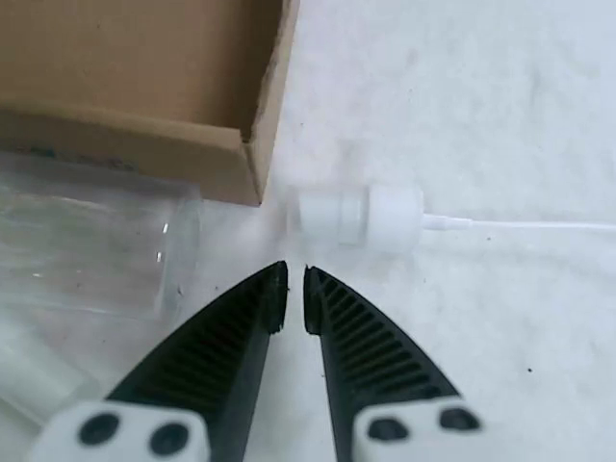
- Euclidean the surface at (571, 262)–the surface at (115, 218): 16.4 centimetres
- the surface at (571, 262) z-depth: 16.0 centimetres
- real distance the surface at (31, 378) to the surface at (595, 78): 23.8 centimetres
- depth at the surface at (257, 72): 16.8 centimetres
